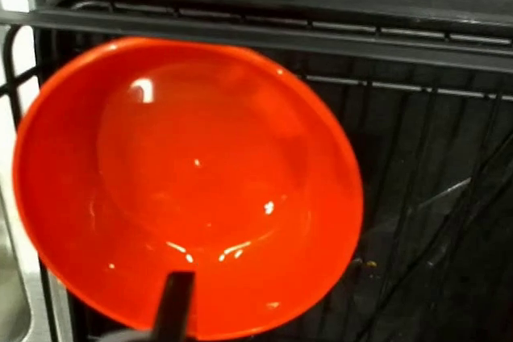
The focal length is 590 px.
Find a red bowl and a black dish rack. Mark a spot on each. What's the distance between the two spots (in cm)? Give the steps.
Red bowl: at (187, 164), depth ~ 27.5 cm
Black dish rack: at (498, 114), depth ~ 27.0 cm
Gap across the image ~ 14.4 cm
Depth gap = 27.5 - 27.0 = 0.5 cm
Total distance = sqrt(gap across the image**2 + depth gap**2) = sqrt(14.4**2 + 0.5**2) = 14.4 cm
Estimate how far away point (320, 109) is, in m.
0.206
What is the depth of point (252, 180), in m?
0.276
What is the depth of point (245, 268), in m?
0.286
